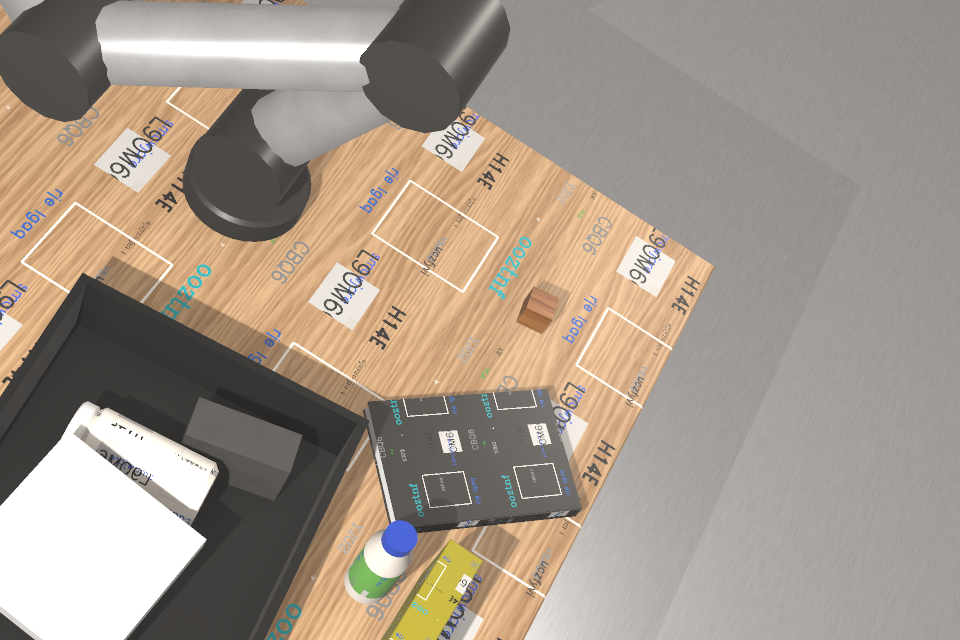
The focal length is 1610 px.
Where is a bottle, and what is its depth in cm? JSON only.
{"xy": [381, 562], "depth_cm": 143.8}
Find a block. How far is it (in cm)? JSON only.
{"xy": [538, 310], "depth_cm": 170.9}
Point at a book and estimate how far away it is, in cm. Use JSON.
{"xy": [471, 460], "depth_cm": 160.2}
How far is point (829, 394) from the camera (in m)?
2.837
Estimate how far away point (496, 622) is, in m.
1.542
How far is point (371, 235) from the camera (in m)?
1.723
